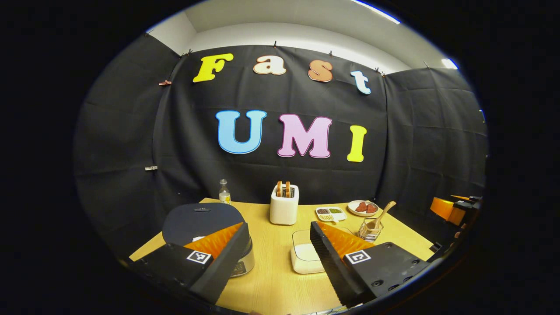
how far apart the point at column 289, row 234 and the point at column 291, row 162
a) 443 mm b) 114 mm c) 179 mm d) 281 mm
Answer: a
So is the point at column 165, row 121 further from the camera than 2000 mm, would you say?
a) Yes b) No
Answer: b
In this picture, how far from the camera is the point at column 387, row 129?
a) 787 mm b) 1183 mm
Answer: a
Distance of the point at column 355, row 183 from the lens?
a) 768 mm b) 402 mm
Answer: a
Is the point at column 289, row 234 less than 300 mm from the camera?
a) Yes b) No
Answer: b
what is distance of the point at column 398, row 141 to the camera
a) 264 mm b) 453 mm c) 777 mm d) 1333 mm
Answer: c
